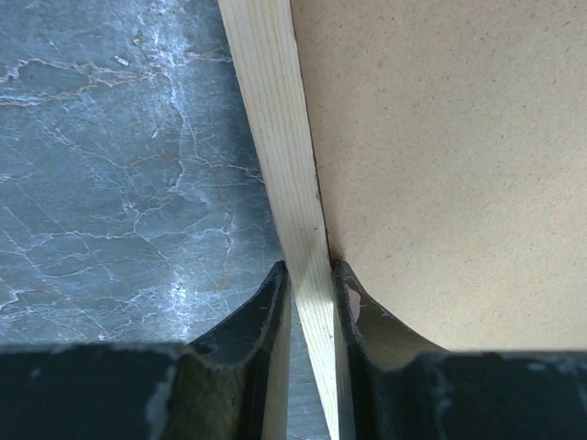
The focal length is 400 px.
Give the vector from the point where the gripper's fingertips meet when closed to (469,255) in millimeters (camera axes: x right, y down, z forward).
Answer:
(65, -5, 10)

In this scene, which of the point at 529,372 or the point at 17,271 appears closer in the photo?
the point at 529,372

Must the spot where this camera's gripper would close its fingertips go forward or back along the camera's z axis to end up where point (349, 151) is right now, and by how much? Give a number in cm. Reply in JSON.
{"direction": "back", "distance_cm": 2.3}

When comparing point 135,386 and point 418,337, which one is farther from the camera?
point 418,337

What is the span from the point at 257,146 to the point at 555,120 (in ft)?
0.32

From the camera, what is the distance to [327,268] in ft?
0.45

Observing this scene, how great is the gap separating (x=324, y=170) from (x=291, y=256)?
0.03 metres

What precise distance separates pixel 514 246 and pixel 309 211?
93mm

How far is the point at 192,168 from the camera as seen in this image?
0.423 ft

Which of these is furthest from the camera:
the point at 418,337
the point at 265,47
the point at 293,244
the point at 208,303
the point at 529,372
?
the point at 208,303

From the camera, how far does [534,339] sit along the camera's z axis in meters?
0.20

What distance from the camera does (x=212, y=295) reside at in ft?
0.55

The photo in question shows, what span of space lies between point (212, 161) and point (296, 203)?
30 millimetres

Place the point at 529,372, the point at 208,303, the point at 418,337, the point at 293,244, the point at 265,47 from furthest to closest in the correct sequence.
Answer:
the point at 208,303, the point at 293,244, the point at 265,47, the point at 418,337, the point at 529,372

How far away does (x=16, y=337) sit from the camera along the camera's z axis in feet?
0.57

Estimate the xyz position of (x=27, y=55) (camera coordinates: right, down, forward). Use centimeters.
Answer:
(-6.7, -4.2, 10.5)

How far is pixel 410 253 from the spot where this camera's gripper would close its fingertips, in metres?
0.04

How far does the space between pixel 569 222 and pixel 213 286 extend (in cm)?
14.6

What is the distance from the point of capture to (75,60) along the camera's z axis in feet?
0.35

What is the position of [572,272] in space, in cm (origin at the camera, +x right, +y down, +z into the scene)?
(12.7, 2.4, 17.2)

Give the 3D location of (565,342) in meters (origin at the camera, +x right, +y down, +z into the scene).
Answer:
(0.149, 0.067, 0.207)

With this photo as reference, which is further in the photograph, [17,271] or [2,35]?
[17,271]

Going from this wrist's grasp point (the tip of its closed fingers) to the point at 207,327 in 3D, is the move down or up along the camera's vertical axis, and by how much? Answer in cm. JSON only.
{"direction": "down", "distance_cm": 2.9}

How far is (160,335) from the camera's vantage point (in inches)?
7.13

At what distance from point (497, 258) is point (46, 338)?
0.20m

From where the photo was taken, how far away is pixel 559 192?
0.14 m

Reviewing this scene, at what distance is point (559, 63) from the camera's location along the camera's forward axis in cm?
11.2
